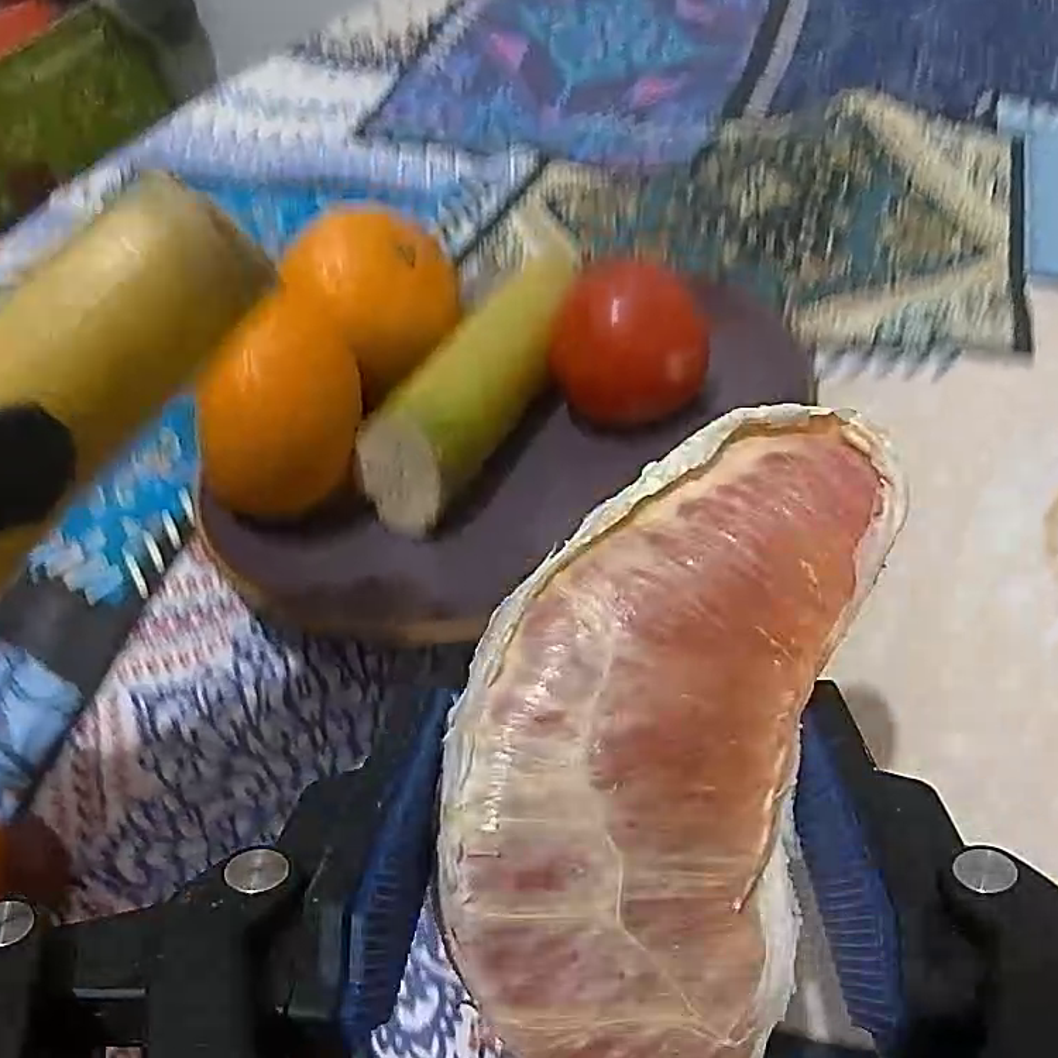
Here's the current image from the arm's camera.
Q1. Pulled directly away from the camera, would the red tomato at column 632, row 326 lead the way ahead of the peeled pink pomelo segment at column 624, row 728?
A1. Yes.

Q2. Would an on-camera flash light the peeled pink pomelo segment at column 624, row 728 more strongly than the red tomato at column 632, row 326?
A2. Yes.

